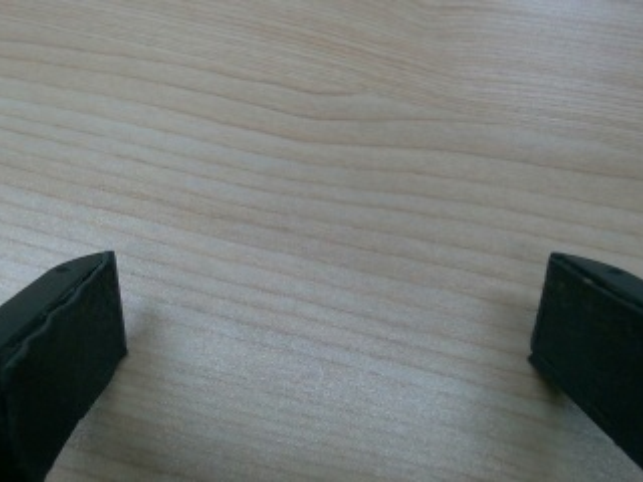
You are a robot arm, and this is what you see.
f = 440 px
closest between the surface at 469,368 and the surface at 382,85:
The surface at 469,368.
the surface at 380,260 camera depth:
0.105 m.
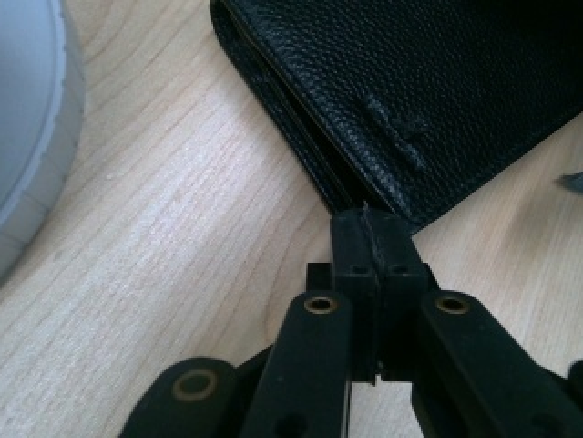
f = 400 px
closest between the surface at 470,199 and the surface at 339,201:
The surface at 339,201.
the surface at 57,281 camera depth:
0.102 m.
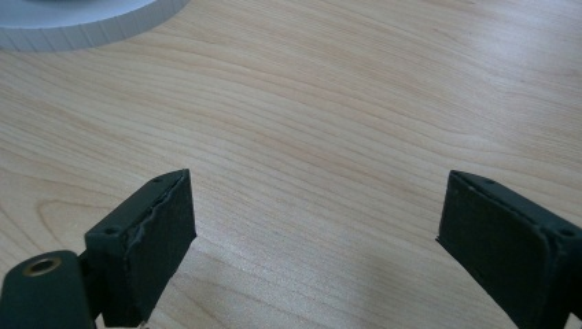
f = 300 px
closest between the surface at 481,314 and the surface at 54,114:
The surface at 481,314.
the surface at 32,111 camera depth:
0.149 m.
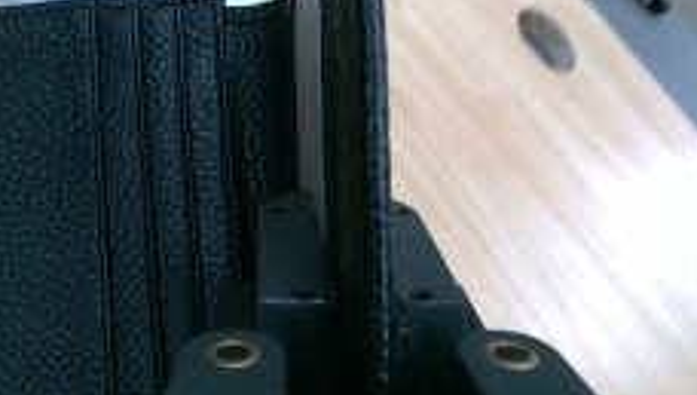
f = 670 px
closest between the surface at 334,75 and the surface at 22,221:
The surface at 334,75.
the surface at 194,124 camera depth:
0.144 m.
